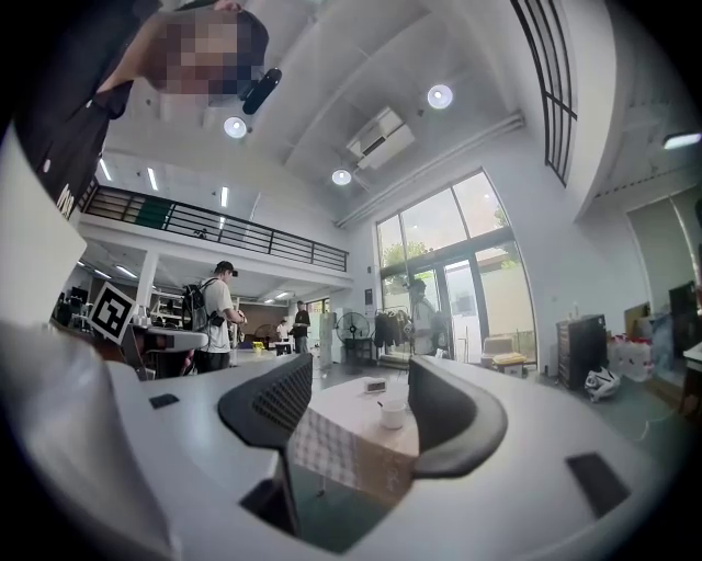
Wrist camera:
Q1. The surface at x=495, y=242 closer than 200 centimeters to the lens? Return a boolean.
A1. False

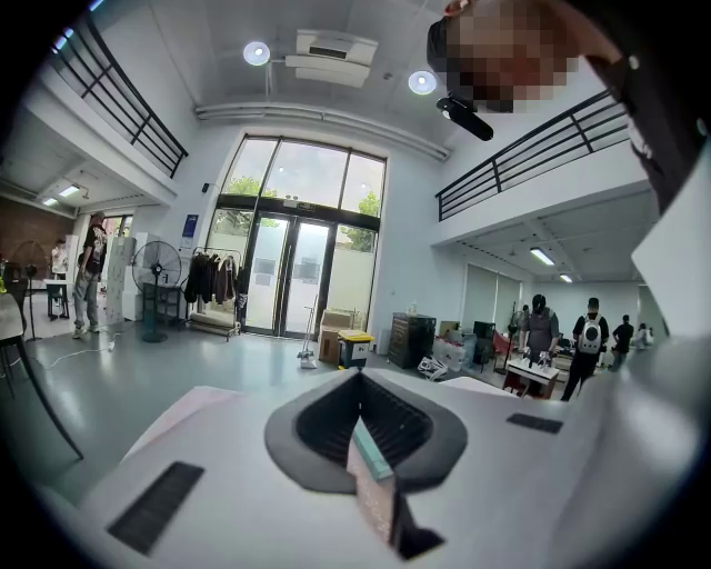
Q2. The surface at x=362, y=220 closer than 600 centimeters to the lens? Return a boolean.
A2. True

